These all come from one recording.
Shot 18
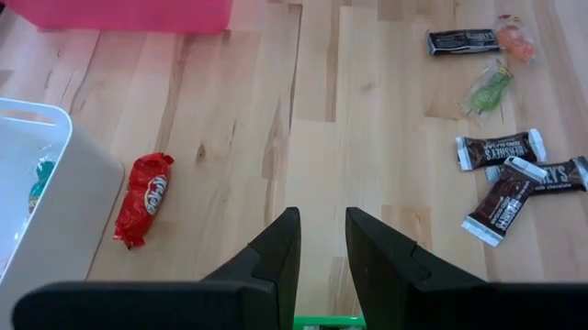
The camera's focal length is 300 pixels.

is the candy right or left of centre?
Left.
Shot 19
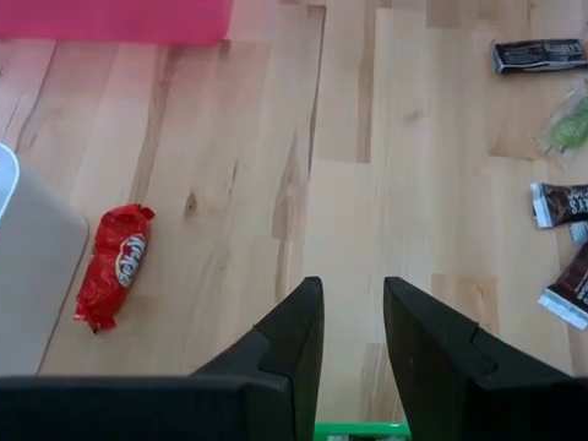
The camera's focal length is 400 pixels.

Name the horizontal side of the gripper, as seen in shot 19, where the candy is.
Left.
